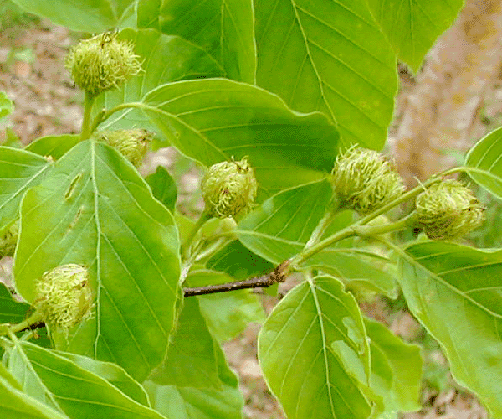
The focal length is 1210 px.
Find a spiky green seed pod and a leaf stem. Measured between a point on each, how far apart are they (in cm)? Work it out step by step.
Spiky green seed pod: pixel (101, 63), depth ≈ 33.8 cm
Leaf stem: pixel (113, 111), depth ≈ 34.5 cm
Gap in the image plane ≈ 1.3 cm
Depth gap = 34.5 - 33.8 = 0.7 cm
Total distance = √(gap in the image plane² + depth gap²) = √(1.3² + 0.7²) = 1.5 cm
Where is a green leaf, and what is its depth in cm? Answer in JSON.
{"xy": [110, 250], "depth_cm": 32.6}
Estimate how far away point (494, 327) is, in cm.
33.7
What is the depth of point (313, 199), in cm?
35.6
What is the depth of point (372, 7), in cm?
38.7
